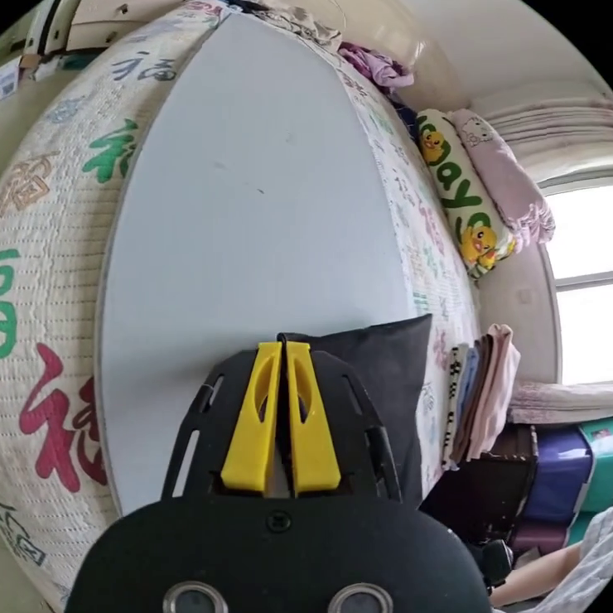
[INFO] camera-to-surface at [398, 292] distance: 41.6 centimetres.
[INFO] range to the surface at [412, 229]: 58.4 centimetres.
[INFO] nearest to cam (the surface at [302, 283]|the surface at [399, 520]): The surface at [399, 520].
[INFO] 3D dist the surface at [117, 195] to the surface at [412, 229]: 63.1 centimetres.
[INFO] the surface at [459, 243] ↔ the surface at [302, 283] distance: 120.5 centimetres.
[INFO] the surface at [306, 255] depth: 27.0 centimetres.
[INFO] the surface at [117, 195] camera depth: 15.5 centimetres.
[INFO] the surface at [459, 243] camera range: 108.3 centimetres.
